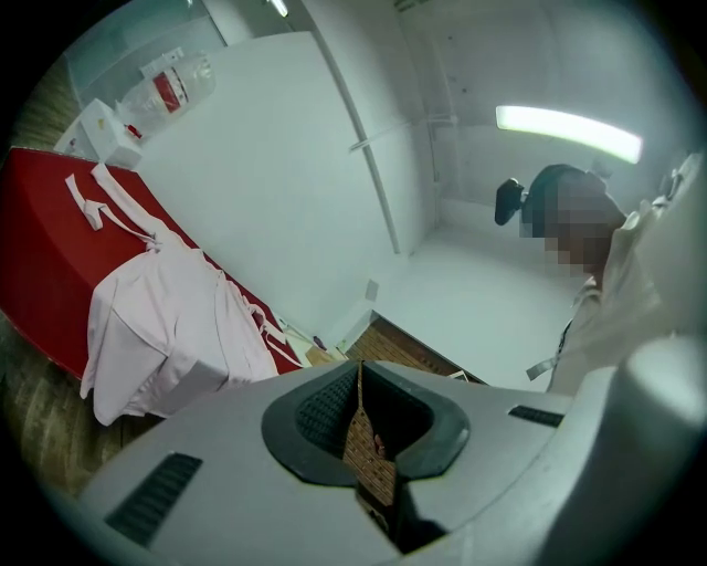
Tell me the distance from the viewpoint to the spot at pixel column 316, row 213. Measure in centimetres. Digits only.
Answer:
113
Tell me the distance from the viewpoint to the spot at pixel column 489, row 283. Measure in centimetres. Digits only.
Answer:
146
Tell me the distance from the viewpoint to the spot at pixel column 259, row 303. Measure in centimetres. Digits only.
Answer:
100
